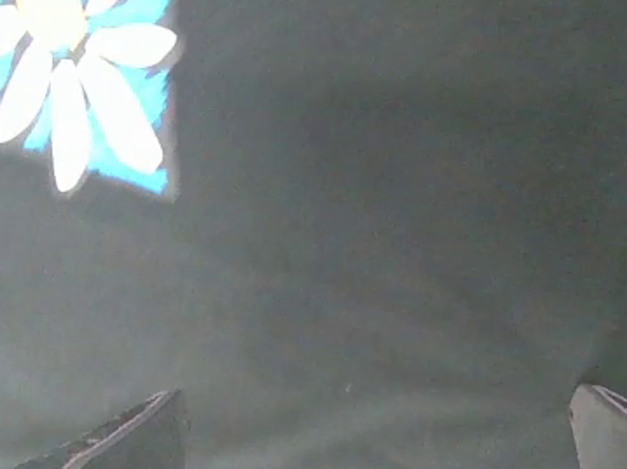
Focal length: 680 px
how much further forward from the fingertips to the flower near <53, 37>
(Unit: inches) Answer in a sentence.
Moving straight along its axis, the tool tip reaches the level of the flower near <53, 37> after 2.7 inches.
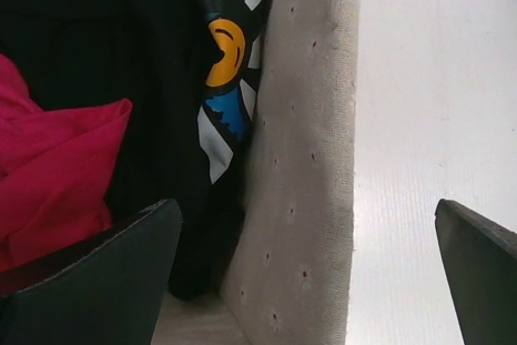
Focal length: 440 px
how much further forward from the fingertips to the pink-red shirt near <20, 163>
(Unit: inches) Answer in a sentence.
Moving straight along its axis, the tool tip reaches the level of the pink-red shirt near <20, 163> after 2.3 inches.
